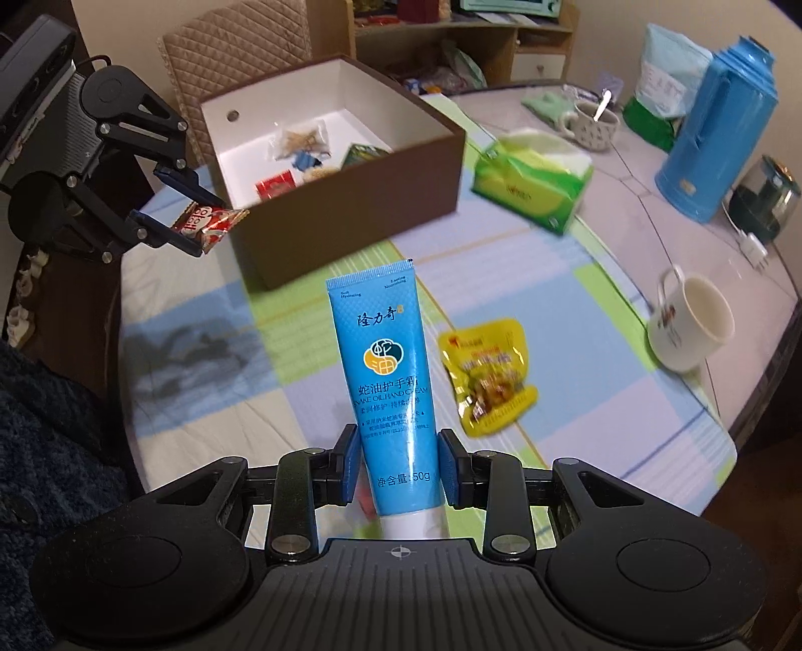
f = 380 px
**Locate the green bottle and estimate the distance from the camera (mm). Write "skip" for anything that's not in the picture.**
skip

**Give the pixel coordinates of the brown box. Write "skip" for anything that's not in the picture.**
(351,201)

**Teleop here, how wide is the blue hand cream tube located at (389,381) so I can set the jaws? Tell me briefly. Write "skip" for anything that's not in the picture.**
Looks like 32 millimeters.

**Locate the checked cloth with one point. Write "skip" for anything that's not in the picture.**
(577,416)

